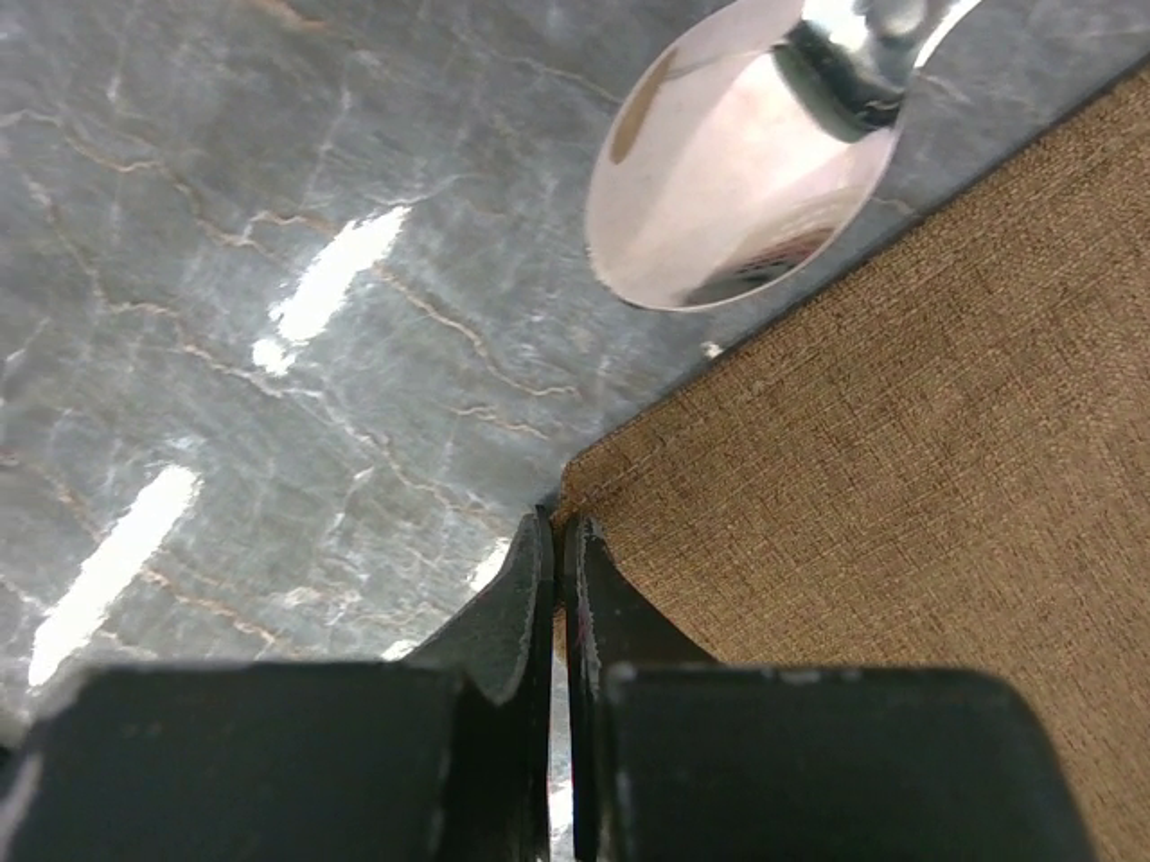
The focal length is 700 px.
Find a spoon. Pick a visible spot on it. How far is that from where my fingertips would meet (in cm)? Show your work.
Where the fingertips would meet: at (562, 531), depth ≈ 14.9 cm
Spoon: at (751, 142), depth ≈ 9.8 cm
Ahead = object depth - fingertip depth = 9.8 - 14.9 = -5.1 cm
Right of the fingertips ≈ 2.7 cm
Down from the fingertips ≈ -6.1 cm
Total distance = √(ahead² + right² + down²) = √((-5.1)² + 2.7² + (-6.1)²) = 8.4 cm
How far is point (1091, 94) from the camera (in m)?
0.12
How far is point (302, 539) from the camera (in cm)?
15.9
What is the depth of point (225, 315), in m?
0.14
